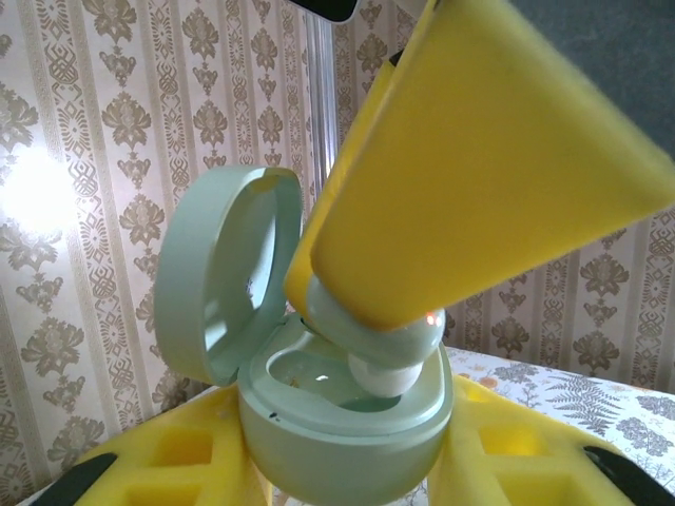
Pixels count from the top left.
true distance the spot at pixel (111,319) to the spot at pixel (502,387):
589 millimetres
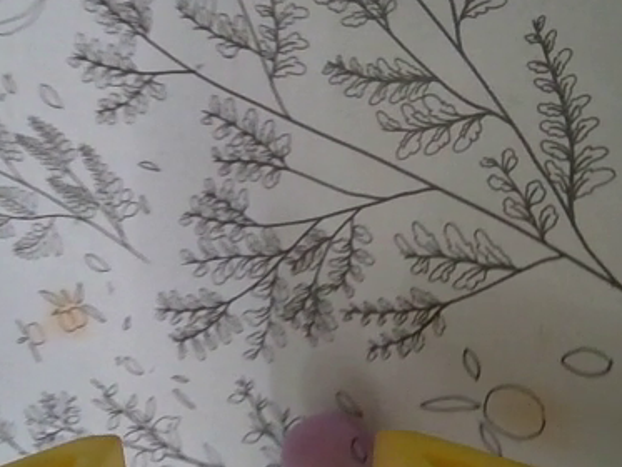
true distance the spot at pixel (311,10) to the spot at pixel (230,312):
57 millimetres
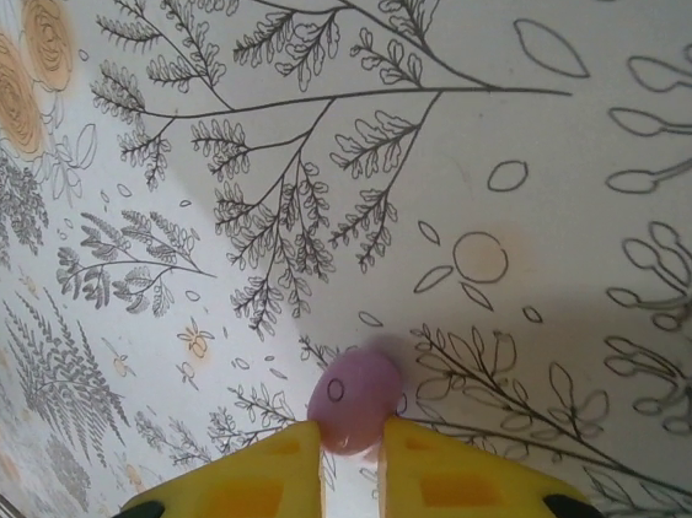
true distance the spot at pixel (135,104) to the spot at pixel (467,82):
89 millimetres
